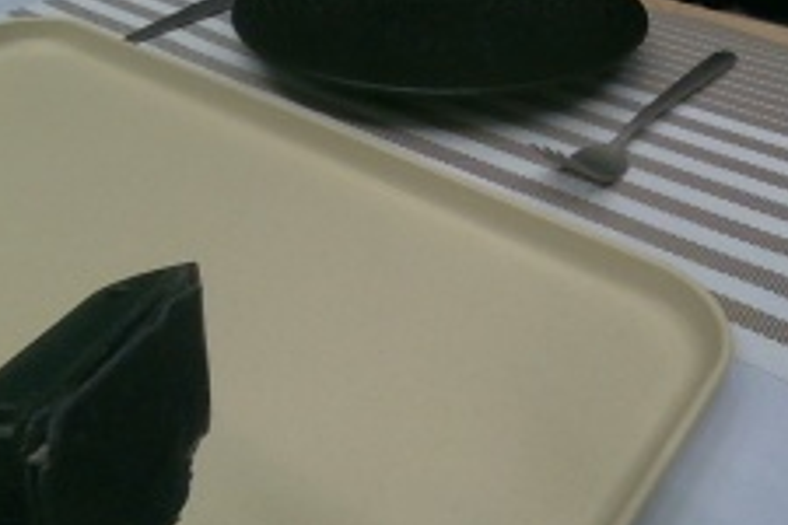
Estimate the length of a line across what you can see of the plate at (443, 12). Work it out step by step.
Actual size: about 20.3 cm
Opposite edges: (232, 19), (646, 19)
Apparent size = 646 - 232 = 414 px
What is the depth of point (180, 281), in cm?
8.6
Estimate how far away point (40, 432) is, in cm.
6.1
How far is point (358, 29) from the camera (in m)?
0.395
